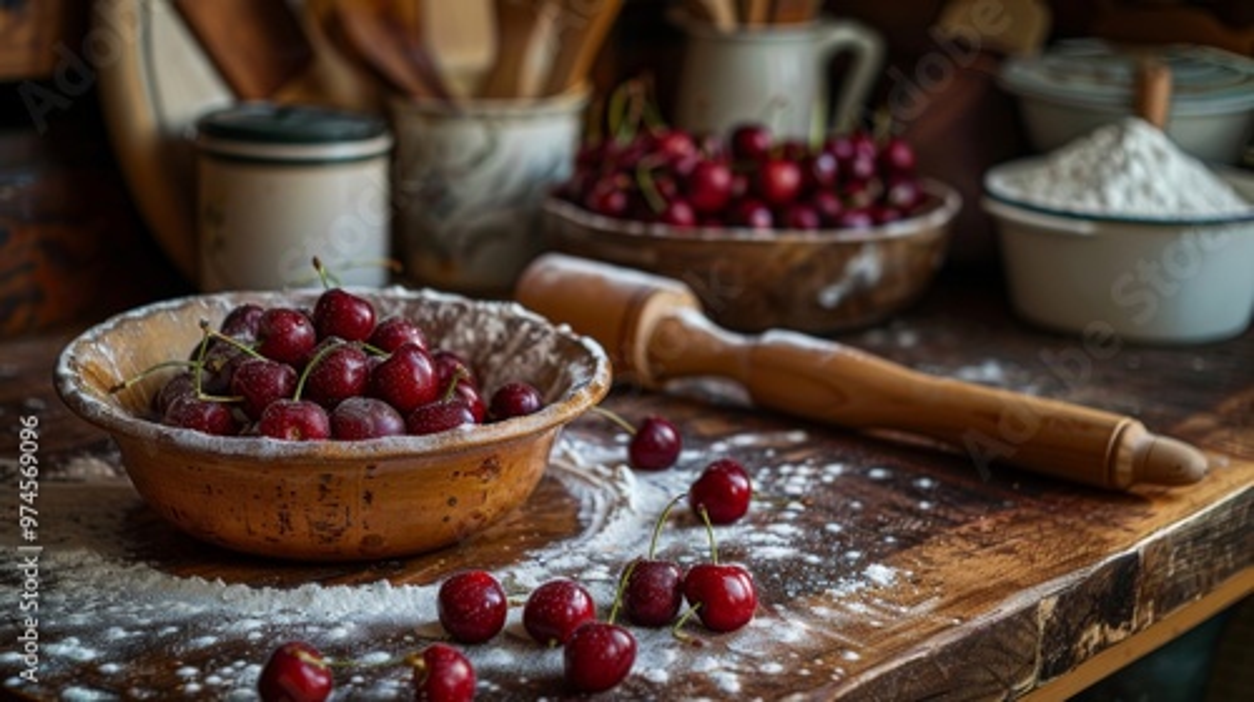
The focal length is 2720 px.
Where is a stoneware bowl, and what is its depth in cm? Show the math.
Pixel: (337, 470)
Endpoints: (86, 419), (603, 394)
Size in pixels = √((603 - 86)² + (419 - 394)²) = 518 px
Real size ≈ 21.0 cm
Distance = focal length · real size / size in pixels = 2720 · 21.0 / 518 = 110.3 cm
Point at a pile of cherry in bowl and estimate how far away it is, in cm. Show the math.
Pixel: (748, 179)
Endpoints: (563, 184), (919, 184)
Size in pixels = 919 - 563 = 356 px
Real size ≈ 18.9 cm
Distance = focal length · real size / size in pixels = 2720 · 18.9 / 356 = 144.4 cm
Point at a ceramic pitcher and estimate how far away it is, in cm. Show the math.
Pixel: (776, 76)
Endpoints: (678, 86), (881, 63)
Size in pixels = √((881 - 678)² + (86 - 63)²) = 204 px
Real size ≈ 11.8 cm
Distance = focal length · real size / size in pixels = 2720 · 11.8 / 204 = 157.3 cm
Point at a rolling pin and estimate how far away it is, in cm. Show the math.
Pixel: (846, 379)
Endpoints: (520, 289), (1197, 480)
Size in pixels = √((1197 - 520)² + (480 - 289)²) = 703 px
Real size ≈ 33.4 cm
Distance = focal length · real size / size in pixels = 2720 · 33.4 / 703 = 129.2 cm
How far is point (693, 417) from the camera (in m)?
1.32
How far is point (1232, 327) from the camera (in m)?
1.46
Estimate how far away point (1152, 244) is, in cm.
140.7
